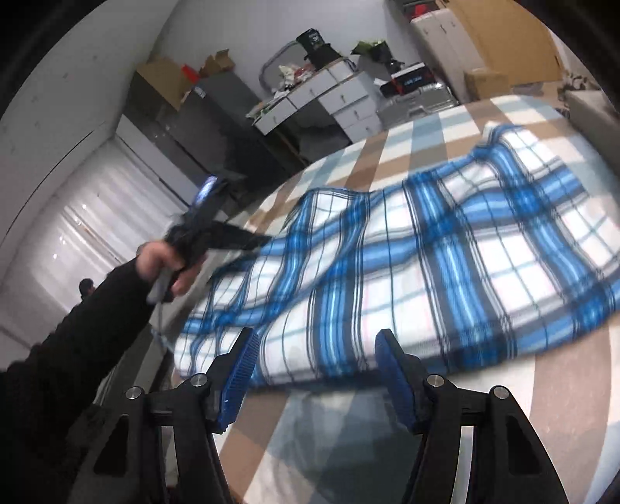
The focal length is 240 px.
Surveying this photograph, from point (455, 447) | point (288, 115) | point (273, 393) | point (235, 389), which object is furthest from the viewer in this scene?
point (288, 115)

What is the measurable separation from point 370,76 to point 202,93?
140.6cm

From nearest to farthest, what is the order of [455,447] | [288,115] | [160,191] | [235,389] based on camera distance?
[455,447], [235,389], [288,115], [160,191]

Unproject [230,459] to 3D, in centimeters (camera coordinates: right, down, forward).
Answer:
(-9.7, 21.9, 19.3)

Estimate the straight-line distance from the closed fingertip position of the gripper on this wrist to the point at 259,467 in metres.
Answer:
0.178

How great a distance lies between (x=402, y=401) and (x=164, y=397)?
8.7 cm

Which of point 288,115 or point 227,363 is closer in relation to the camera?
point 227,363

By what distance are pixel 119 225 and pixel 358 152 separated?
302.8 centimetres

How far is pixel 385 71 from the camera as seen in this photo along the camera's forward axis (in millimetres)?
1270

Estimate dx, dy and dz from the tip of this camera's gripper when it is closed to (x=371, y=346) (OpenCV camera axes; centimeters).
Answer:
(3.4, 1.4, 1.5)

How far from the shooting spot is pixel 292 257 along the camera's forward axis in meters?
0.297

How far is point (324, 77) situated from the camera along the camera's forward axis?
1.247 metres

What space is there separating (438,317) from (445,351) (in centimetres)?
2.0

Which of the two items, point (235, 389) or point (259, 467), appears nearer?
point (235, 389)

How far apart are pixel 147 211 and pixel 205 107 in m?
1.606

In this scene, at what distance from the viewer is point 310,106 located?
1.611m

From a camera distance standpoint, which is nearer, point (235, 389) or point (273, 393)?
point (235, 389)

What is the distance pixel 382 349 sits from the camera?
0.102m

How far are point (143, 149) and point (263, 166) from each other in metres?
1.795

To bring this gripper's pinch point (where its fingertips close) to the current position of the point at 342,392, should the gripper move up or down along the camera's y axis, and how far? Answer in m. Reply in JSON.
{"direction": "down", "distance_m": 0.071}

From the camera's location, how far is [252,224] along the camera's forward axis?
554 millimetres

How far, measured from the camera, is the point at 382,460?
0.124 meters

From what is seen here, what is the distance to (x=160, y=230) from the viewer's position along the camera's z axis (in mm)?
2562

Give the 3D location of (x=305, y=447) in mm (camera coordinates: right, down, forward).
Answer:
(-9, 157, 164)

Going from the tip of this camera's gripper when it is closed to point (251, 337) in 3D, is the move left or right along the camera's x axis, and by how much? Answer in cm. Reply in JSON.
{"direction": "left", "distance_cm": 3.1}

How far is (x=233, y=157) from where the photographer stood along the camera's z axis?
6.669ft

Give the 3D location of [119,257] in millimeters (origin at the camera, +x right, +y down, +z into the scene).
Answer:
(-2350, -122, 2129)
